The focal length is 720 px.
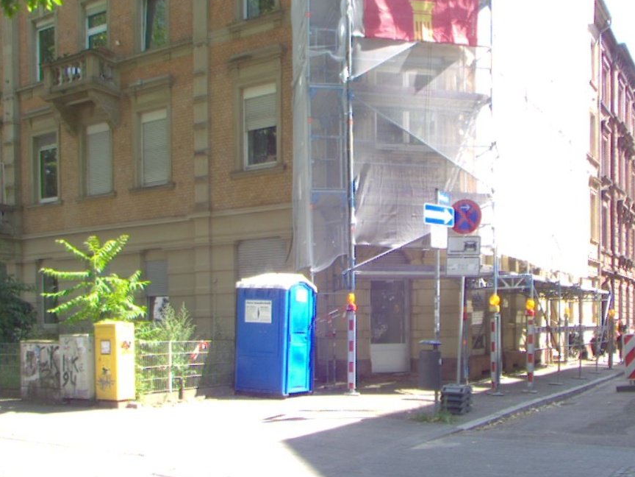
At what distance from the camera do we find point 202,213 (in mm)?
18687

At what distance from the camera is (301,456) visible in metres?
7.97

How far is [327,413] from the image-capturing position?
1131 cm

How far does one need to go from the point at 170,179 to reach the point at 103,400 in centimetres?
914

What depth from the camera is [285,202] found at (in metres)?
17.7

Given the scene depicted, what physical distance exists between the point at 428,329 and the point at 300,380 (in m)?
4.94

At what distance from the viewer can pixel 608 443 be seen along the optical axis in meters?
9.00

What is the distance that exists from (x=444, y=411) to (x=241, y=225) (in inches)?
350

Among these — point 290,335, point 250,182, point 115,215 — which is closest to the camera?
point 290,335

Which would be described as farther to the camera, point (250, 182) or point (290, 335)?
point (250, 182)

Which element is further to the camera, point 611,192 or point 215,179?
point 611,192

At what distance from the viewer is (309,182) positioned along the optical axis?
14.6 metres

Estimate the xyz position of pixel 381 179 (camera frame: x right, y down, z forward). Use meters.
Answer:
(1.43, -1.21, 16.20)

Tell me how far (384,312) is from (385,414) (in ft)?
20.6

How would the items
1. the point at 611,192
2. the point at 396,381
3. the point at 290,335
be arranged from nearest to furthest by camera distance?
the point at 290,335 < the point at 396,381 < the point at 611,192

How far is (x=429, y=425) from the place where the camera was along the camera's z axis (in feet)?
34.3

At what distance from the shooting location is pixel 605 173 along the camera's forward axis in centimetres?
3710

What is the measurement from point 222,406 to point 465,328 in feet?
22.5

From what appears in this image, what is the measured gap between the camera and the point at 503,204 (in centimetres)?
1688

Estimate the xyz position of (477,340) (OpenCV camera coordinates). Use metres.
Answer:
(4.46, 2.72, 19.99)

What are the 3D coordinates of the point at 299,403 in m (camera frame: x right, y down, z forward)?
(-0.32, 2.81, 12.64)

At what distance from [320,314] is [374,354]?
5.80ft

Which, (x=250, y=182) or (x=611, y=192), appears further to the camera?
(x=611, y=192)
